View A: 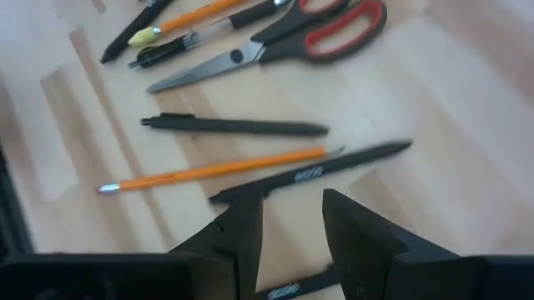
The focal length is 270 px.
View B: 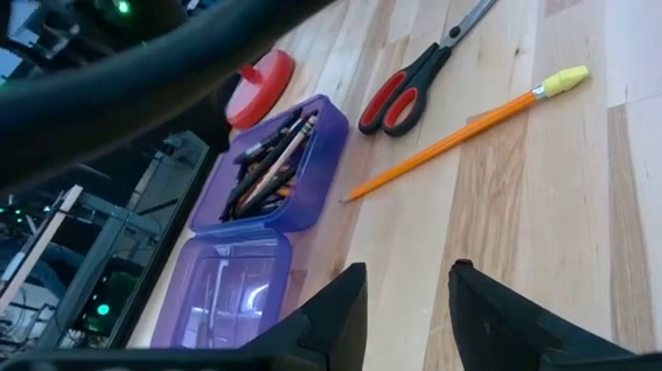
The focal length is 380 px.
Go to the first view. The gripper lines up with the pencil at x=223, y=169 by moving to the left.
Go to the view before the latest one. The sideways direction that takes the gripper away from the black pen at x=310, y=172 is left.
